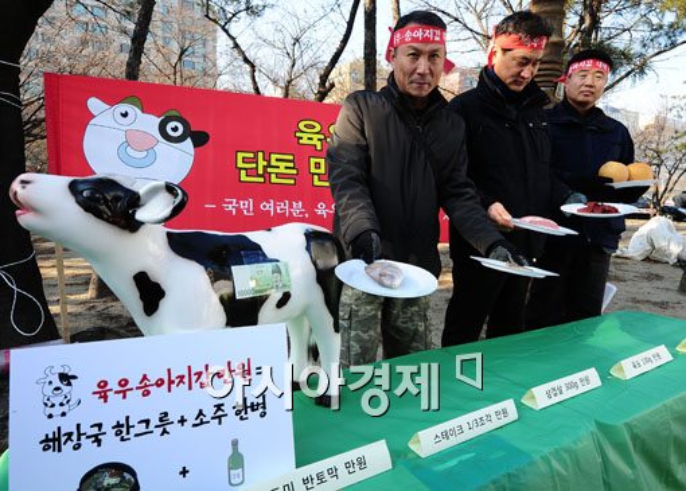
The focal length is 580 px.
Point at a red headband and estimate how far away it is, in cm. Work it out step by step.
Position in the image: (418, 38)
Endpoints: (390, 34), (444, 45)
Size in the image = √((444 − 390)² + (45 − 34)²) = 55 px
Real size ≈ 16.5 cm
Depth = focal length × real size / size in the image = 580 × 16.5 / 55 = 174.0 cm
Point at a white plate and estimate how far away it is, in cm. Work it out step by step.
Position in the image: (404, 291)
Endpoints: (336, 273), (437, 285)
Size in the image = √((437 − 336)² + (285 − 273)²) = 102 px
Real size ≈ 24.4 cm
Depth = focal length × real size / size in the image = 580 × 24.4 / 102 = 138.7 cm
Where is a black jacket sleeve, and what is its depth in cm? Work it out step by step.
Position in the image: (351, 172)
Endpoints: (347, 98), (349, 245)
Size in the image = √((349 − 347)² + (245 − 98)²) = 147 px
Real size ≈ 44.4 cm
Depth = focal length × real size / size in the image = 580 × 44.4 / 147 = 175.2 cm
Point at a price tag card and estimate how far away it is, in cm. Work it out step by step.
Position in the image: (463, 428)
Endpoints: (412, 448), (515, 408)
Size in the image = √((515 − 412)² + (448 − 408)²) = 110 px
Real size ≈ 26.6 cm
Depth = focal length × real size / size in the image = 580 × 26.6 / 110 = 140.3 cm
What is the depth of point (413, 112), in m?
1.895
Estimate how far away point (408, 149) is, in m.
1.856
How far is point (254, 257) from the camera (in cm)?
147.6
